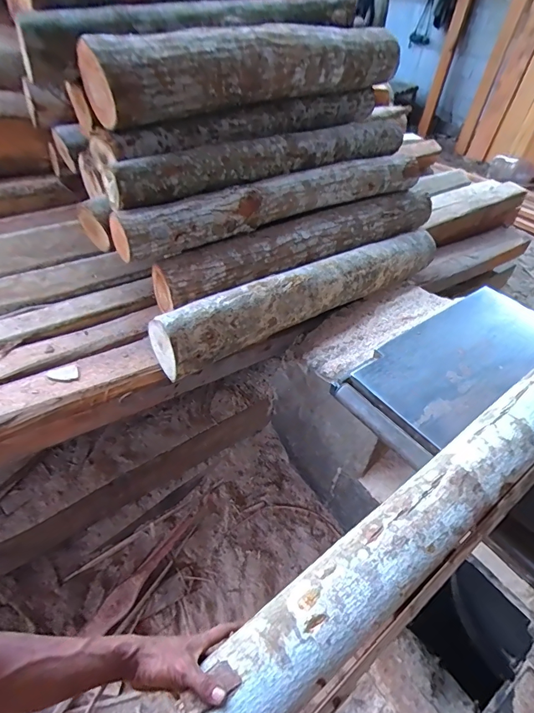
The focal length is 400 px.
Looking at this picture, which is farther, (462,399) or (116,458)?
(116,458)

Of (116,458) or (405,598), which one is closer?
(405,598)

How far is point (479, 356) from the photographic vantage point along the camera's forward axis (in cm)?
103.0

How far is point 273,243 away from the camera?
4.022 feet

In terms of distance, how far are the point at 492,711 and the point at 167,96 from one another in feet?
4.931

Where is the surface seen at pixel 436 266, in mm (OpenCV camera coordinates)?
(736, -390, 1722)

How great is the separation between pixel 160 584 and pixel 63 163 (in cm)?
141.0

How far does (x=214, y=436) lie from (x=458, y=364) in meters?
0.822

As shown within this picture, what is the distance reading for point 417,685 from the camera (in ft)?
3.776

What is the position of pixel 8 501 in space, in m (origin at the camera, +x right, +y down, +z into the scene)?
(-0.725, 0.406, 1.113)

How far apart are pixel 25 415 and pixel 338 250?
1.048 metres

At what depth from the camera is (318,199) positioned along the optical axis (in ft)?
4.288

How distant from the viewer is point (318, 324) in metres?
1.328

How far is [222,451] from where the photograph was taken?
1.482 metres

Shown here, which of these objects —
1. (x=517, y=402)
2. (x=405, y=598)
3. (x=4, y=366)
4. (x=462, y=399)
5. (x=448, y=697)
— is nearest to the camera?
(x=405, y=598)

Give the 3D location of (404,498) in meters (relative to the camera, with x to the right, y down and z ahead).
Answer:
(0.219, 0.226, 0.631)

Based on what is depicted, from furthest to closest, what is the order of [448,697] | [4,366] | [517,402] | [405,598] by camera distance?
[448,697] → [4,366] → [517,402] → [405,598]

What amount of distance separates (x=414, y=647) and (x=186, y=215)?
4.811 feet

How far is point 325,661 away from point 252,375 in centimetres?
102.1

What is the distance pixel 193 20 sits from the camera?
109.1 centimetres

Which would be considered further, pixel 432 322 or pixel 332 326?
pixel 332 326

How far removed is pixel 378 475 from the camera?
1171mm

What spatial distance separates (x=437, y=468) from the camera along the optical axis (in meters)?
0.670
